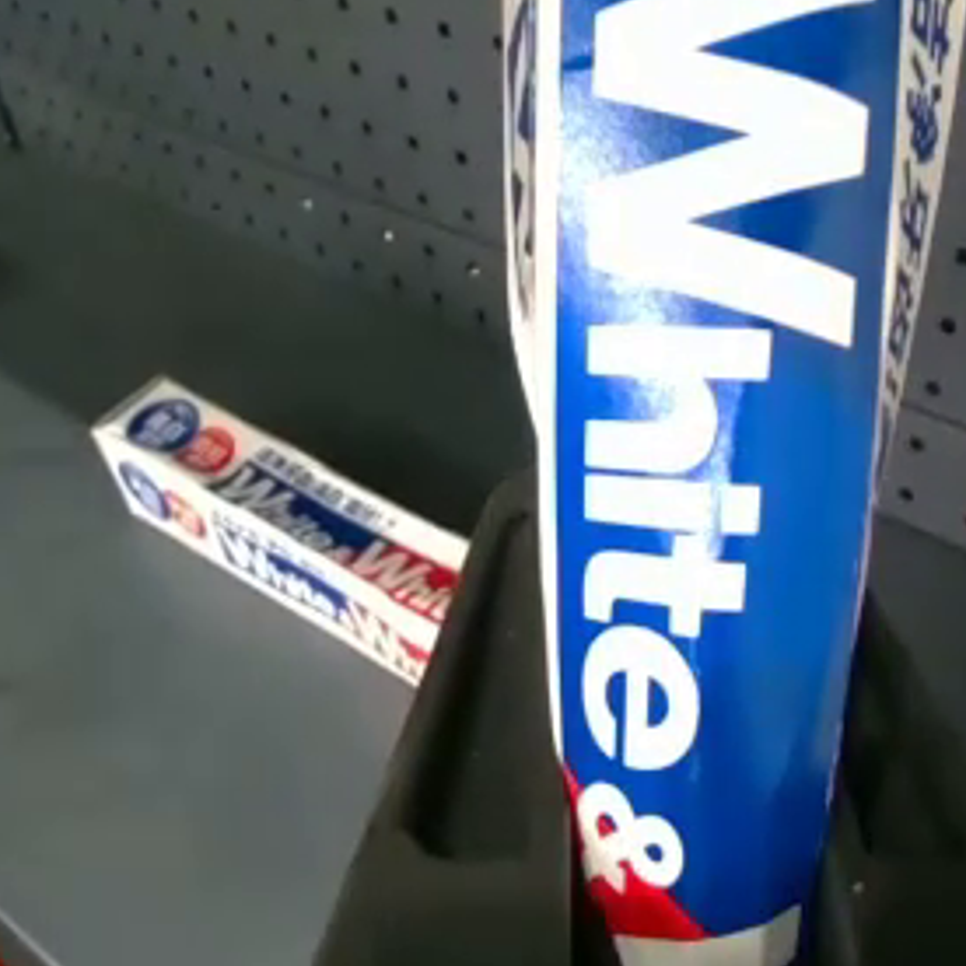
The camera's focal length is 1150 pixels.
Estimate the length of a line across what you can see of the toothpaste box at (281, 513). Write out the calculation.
True size ≈ 4.9 cm
Edges: (241, 579), (315, 460)
Size in the image = √((315 − 241)² + (579 − 460)²) = 140 px
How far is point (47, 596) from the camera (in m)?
0.395
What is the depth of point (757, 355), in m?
0.059
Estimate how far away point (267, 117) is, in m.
0.466
